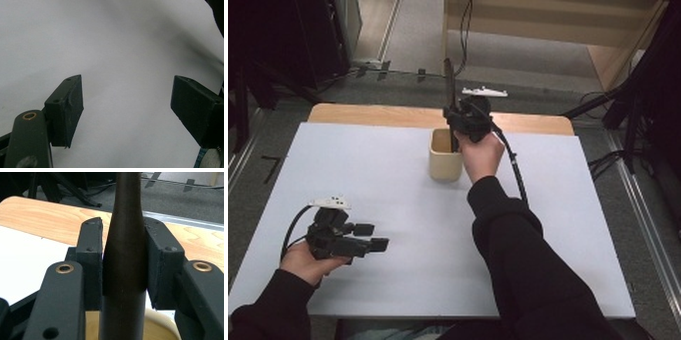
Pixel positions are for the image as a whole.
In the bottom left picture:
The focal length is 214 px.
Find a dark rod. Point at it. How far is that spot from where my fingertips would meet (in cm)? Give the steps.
Where the fingertips would meet: at (122, 253), depth ≈ 11.2 cm
Dark rod: at (124, 251), depth ≈ 8.8 cm
Forward = object depth - fingertip depth = 8.8 - 11.2 = -2.4 cm
Right of the fingertips ≈ -0.1 cm
Down from the fingertips ≈ -0.2 cm
Total distance = √(forward² + right² + down²) = √((-2.4)² + (-0.1)² + (-0.2)²) = 2.4 cm
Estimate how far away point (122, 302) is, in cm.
8.9
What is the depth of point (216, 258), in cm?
28.8
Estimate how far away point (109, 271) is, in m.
0.090
